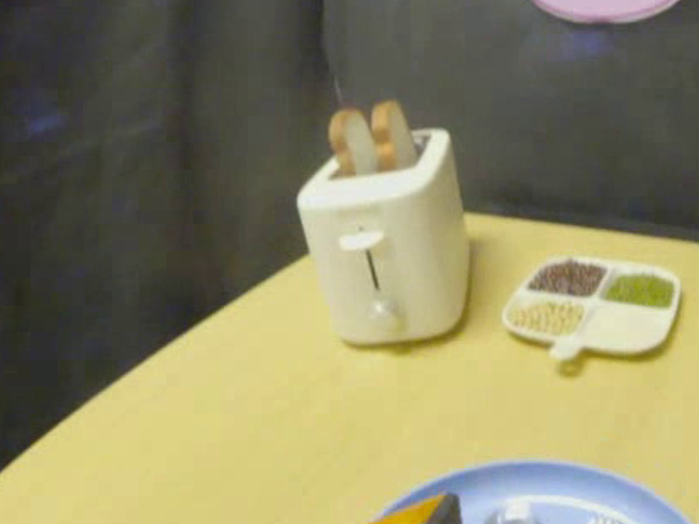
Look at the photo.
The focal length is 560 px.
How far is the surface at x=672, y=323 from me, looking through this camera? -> 45.6 cm
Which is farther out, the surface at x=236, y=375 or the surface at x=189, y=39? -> The surface at x=189, y=39
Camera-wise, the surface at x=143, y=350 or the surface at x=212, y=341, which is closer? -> The surface at x=212, y=341
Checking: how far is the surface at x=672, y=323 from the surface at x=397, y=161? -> 32.7 cm
